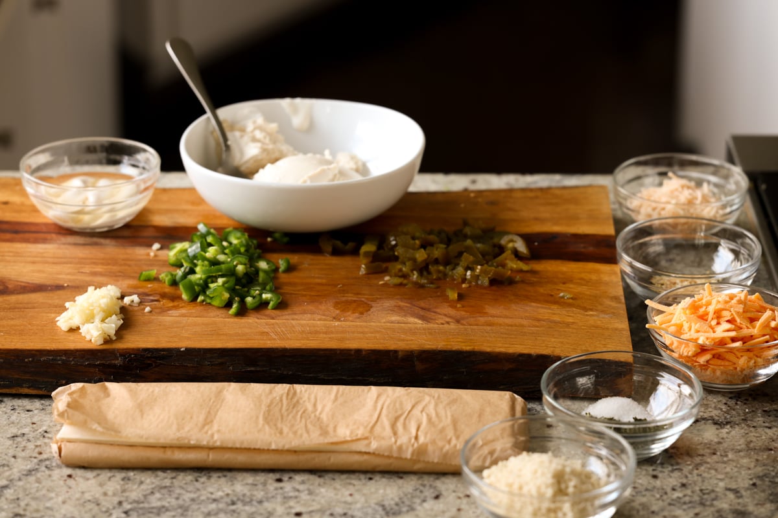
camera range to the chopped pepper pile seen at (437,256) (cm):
83.2
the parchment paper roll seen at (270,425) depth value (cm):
69.6
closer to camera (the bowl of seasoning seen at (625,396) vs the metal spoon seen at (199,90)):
bowl of seasoning
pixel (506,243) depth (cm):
86.0
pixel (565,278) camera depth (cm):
82.8
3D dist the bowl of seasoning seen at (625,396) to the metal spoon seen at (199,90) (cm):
36.0
